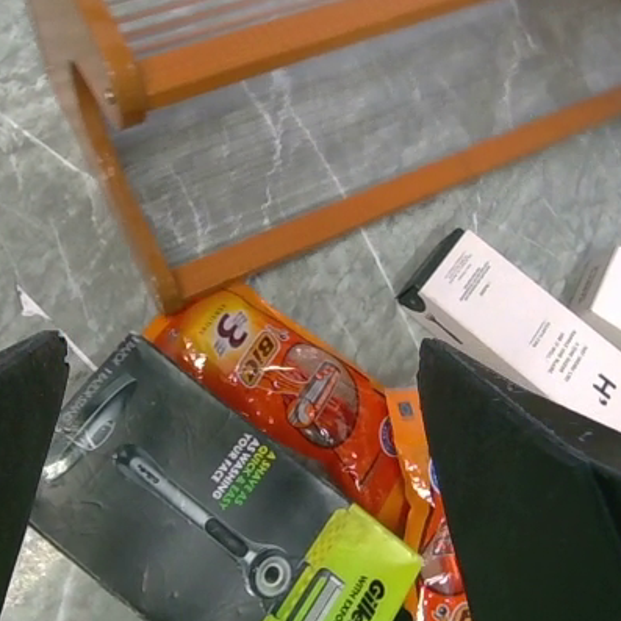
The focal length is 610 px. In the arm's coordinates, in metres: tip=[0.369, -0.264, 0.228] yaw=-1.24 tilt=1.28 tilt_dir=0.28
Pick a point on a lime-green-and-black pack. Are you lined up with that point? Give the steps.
Lime-green-and-black pack: pixel (219, 501)
Where the gripper would land if lowered straight down: (204, 438)
Offset right in the picture ≈ 0.008 m
Offset up in the picture ≈ -0.028 m
Picture right, in the arm's axes = (cos(yaw), sin(yaw)) = (cos(-1.24), sin(-1.24)) = (0.325, -0.946)
Picture up, in the arm's axes = (-sin(yaw), cos(yaw)) = (0.946, 0.325)
Move = offset right × picture right + offset up × picture up = 0.008 × (0.325, -0.946) + (-0.028) × (0.946, 0.325) = (-0.024, -0.017) m
Target = tip + move = (0.369, -0.264) + (-0.024, -0.017) = (0.345, -0.281) m
Length of the move = √((-0.024)² + (-0.017)²) = 0.029 m
Lined up (within 0.02 m)? 0.029 ≥ 0.02, so no
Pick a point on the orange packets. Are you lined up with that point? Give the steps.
Orange packets: pixel (293, 388)
Where the gripper would land if lowered straight down: (204, 438)
Offset right in the picture ≈ 0.048 m
Offset up in the picture ≈ 0.032 m
Picture right, in the arm's axes = (cos(yaw), sin(yaw)) = (cos(-1.24), sin(-1.24)) = (0.325, -0.946)
Picture up, in the arm's axes = (-sin(yaw), cos(yaw)) = (0.946, 0.325)
Move = offset right × picture right + offset up × picture up = 0.048 × (0.325, -0.946) + 0.032 × (0.946, 0.325) = (0.046, -0.035) m
Target = tip + move = (0.369, -0.264) + (0.046, -0.035) = (0.415, -0.299) m
Length of the move = √(0.046² + (-0.035)²) = 0.058 m
Lined up (within 0.02 m)? 0.058 ≥ 0.02, so no
